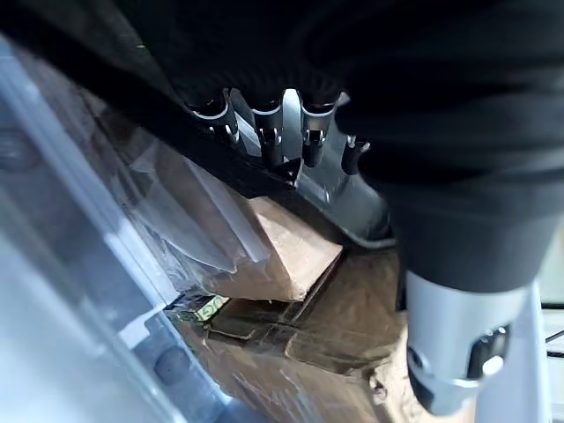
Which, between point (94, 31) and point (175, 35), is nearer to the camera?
point (175, 35)

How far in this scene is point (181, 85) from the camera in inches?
2.88

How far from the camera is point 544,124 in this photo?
0.136 feet

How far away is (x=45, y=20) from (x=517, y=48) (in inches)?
4.92

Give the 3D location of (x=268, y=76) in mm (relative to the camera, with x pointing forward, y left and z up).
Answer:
(65, 5, 36)

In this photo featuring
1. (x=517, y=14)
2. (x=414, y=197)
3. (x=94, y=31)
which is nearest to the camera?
(x=517, y=14)

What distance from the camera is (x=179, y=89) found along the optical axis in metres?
0.075

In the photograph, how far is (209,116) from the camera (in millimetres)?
98

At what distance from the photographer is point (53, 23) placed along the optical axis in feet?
0.283

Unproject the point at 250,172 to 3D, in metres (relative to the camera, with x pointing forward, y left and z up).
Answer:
(0.126, 0.017, 0.025)

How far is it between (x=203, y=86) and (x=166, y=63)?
10 mm

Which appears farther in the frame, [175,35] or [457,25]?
[175,35]

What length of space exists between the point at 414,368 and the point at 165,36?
0.107m

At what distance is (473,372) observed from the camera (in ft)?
0.236

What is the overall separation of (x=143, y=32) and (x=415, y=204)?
70 mm

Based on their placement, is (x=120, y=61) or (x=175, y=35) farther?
(x=120, y=61)

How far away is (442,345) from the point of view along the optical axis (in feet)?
0.232

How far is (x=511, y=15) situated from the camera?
0.035 metres

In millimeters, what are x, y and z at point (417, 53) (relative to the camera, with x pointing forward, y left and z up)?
(42, -20, 26)

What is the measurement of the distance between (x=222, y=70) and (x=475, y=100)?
2.12 inches

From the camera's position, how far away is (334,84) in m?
0.061

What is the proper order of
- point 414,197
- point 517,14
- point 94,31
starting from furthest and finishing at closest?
point 94,31 > point 414,197 > point 517,14
